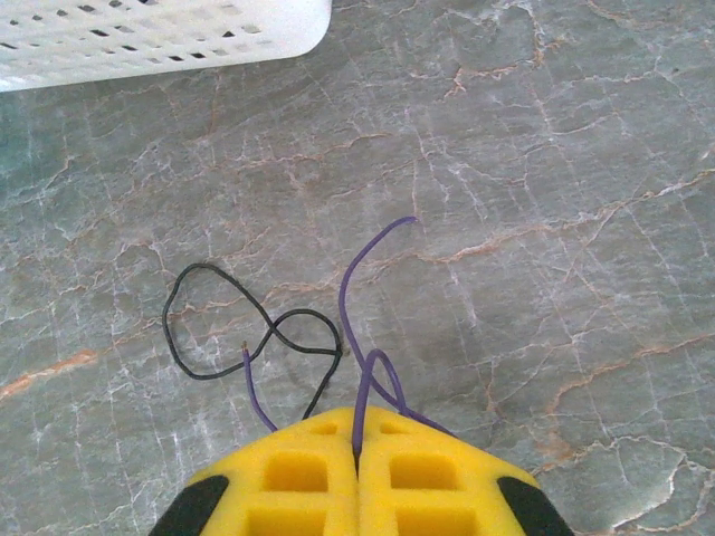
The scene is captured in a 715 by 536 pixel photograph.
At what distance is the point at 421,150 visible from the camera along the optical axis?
0.553 ft

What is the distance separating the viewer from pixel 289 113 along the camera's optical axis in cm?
18.6

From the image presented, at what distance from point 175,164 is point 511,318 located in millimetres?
155

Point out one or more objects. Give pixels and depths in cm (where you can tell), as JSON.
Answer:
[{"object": "purple wire", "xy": [342, 292]}, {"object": "table", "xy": [559, 168], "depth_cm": 15.5}, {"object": "black wire", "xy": [168, 321]}]

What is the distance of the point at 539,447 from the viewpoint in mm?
141

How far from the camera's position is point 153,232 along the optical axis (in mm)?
191

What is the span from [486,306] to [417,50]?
0.349ft

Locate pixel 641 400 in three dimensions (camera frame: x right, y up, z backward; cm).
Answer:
(8.8, -4.3, -13.6)

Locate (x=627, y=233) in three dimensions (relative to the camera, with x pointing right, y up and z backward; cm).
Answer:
(8.9, 1.0, -14.6)

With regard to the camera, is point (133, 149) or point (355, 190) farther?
point (133, 149)

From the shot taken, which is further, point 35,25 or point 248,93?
point 248,93

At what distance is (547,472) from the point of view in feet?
0.456

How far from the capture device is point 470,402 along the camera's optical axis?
14.8cm

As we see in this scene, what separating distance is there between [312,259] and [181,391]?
0.246ft

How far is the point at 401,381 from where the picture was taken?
0.508ft

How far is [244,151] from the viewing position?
0.187 meters

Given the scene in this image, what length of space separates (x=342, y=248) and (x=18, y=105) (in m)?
0.196

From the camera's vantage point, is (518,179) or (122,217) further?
(122,217)
